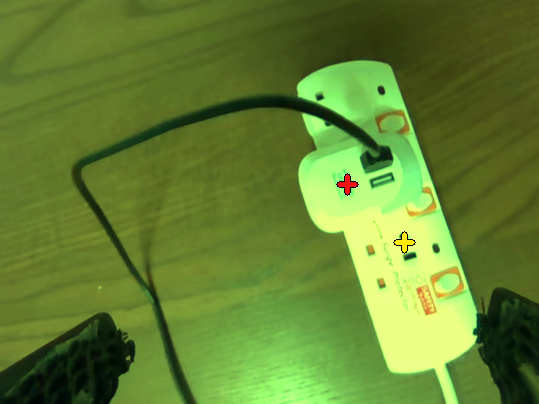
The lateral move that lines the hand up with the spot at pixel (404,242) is 0.074 m right.
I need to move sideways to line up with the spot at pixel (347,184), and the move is 0.033 m right.
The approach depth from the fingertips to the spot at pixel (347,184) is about 0.122 m.
